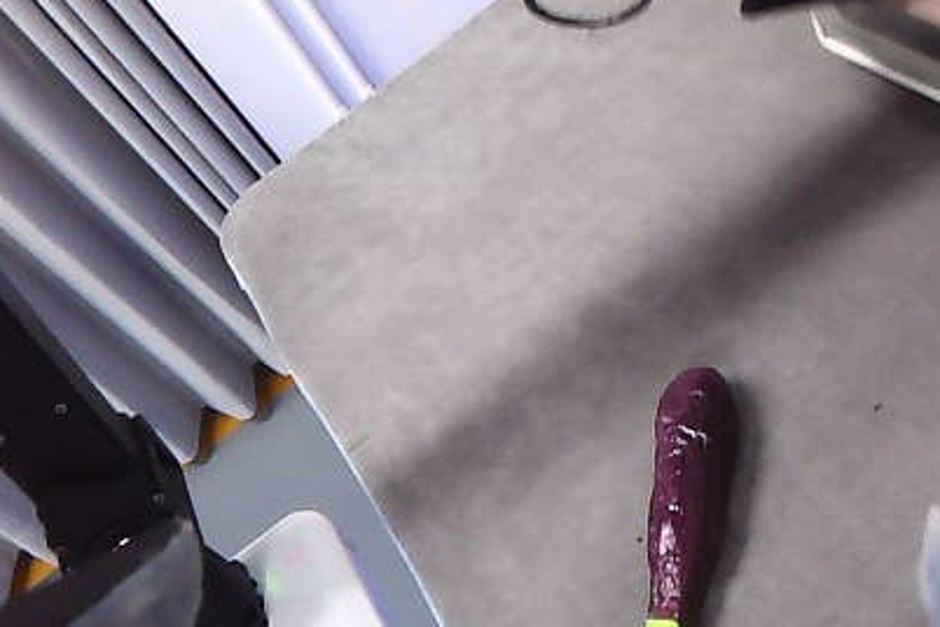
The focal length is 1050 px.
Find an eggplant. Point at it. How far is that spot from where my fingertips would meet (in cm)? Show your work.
Where the fingertips would meet: at (583, 595), depth ≈ 12.3 cm
Eggplant: at (688, 487), depth ≈ 53.1 cm
Forward = object depth - fingertip depth = 53.1 - 12.3 = 40.8 cm
Right of the fingertips ≈ 5.6 cm
Down from the fingertips ≈ 4.4 cm
Straight-line distance = √(forward² + right² + down²) = √(40.8² + 5.6² + 4.4²) = 41.4 cm
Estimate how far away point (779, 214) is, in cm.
65.7
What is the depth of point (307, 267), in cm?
81.2
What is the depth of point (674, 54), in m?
0.79
